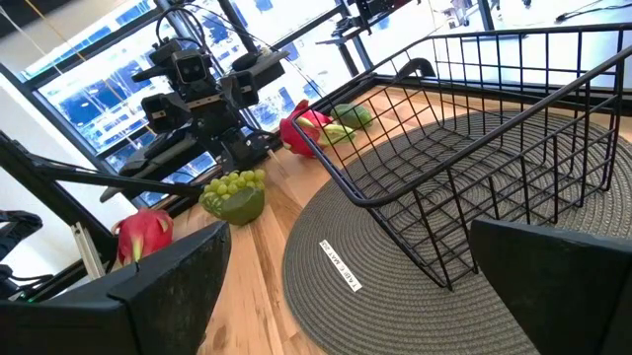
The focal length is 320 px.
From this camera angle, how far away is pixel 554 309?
7.4cm

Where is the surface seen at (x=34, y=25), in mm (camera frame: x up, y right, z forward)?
(1371, -2580, 2844)

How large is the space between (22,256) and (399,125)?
3343 millimetres

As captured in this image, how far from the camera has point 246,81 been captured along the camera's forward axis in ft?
1.94

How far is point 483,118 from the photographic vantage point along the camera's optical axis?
1.447 ft

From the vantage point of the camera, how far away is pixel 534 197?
29.5 cm

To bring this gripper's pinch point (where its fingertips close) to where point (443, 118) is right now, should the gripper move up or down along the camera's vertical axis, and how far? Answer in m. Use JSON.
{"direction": "up", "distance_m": 0.108}

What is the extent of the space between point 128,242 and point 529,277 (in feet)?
2.02

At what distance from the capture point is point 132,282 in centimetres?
6.4

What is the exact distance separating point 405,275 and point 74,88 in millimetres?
3774

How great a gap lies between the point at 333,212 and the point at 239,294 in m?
0.16

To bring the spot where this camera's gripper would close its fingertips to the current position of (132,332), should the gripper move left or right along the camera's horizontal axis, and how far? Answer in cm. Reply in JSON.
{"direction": "left", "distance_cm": 4.6}

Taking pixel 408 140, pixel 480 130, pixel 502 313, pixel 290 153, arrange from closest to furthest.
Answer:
pixel 502 313
pixel 480 130
pixel 408 140
pixel 290 153

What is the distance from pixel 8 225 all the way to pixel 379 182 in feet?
3.01

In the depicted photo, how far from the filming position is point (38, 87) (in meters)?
2.95

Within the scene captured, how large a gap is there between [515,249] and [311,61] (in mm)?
3877

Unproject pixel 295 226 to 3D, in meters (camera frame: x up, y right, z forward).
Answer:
(-0.068, -0.038, 0.455)

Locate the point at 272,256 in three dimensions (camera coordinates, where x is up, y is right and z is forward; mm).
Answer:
(-105, -67, 426)

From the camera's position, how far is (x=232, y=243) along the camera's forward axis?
50.7cm

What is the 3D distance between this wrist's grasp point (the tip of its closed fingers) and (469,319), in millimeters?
187

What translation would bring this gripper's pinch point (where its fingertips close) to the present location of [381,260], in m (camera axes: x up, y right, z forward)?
(-0.066, 0.050, 0.217)

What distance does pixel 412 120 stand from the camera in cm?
54.3

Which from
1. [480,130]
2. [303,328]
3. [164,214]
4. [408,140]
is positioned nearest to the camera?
[303,328]

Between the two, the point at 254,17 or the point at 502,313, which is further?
the point at 254,17

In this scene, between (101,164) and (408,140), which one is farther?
(101,164)

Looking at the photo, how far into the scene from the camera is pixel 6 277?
2.235 ft

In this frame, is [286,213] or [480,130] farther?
[286,213]
